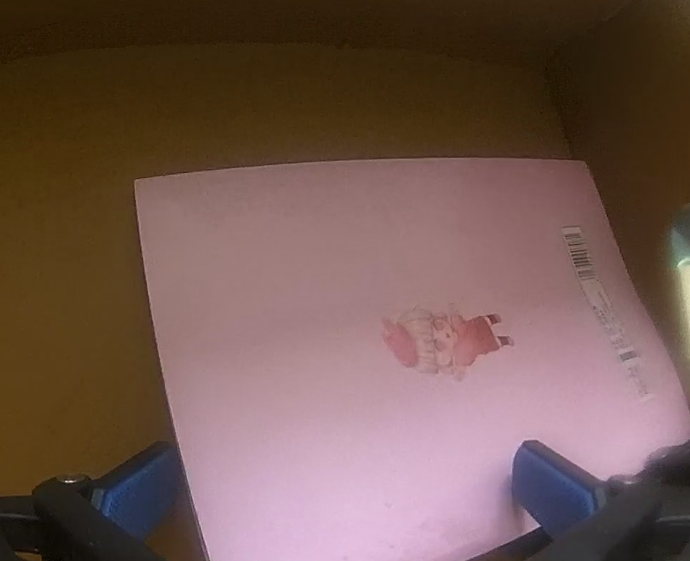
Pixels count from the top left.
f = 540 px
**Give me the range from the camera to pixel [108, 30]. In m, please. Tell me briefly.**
Pixel [108, 30] sits 0.146 metres from the camera.

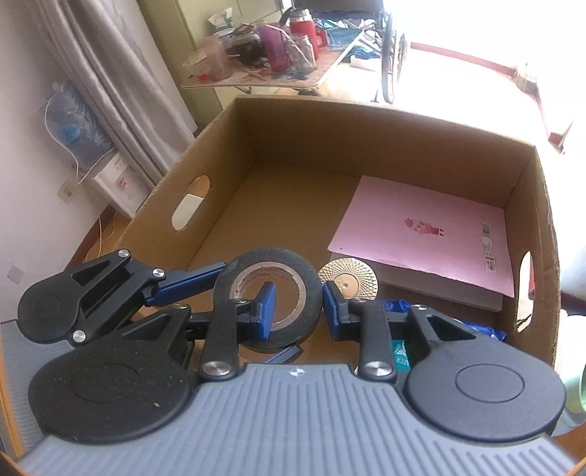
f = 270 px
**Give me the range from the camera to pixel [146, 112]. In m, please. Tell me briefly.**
Pixel [146, 112] sits 0.962 metres from the camera.

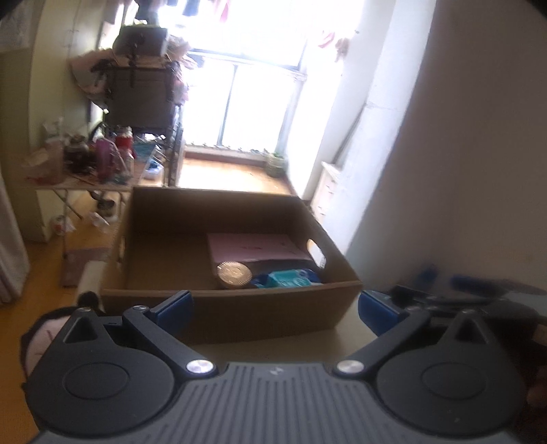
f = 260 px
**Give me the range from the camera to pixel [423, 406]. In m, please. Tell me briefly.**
Pixel [423, 406] sits 0.039 metres from the camera.

